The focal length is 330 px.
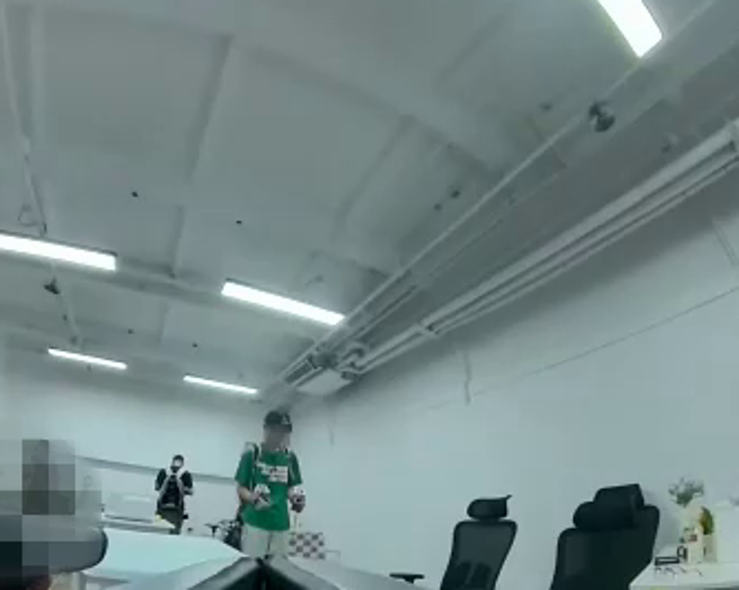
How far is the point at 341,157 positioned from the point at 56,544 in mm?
3007

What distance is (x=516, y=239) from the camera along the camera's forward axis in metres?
3.208

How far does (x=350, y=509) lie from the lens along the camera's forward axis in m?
3.688

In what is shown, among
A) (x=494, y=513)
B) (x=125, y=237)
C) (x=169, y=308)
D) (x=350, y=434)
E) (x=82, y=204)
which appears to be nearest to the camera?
(x=494, y=513)

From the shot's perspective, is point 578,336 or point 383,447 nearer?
point 578,336

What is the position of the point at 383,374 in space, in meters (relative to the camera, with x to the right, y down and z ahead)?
(0.205, 0.994, 4.267)

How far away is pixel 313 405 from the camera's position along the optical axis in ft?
17.764

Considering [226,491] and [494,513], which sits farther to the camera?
[226,491]

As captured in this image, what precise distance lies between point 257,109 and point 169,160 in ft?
2.743

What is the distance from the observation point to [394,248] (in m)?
3.641

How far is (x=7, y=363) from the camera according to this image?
336.2 centimetres

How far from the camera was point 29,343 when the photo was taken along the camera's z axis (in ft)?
11.700

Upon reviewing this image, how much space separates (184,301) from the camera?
11.246 feet

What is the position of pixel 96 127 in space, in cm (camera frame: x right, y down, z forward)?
(-196.9, -149.0, 206.6)

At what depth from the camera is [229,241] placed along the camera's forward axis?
3272 millimetres

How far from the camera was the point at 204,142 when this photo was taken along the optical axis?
7.810ft

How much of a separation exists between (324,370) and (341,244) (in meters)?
1.637

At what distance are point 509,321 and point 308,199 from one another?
2.094m

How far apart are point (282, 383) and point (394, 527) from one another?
2.751m

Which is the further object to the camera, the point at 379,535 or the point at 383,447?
the point at 383,447

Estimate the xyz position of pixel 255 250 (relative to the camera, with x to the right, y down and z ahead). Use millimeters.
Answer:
(-1153, -497, 3430)

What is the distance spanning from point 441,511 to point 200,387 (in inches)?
169.67

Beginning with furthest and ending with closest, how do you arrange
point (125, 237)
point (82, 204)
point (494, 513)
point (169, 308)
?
point (169, 308) → point (125, 237) → point (82, 204) → point (494, 513)
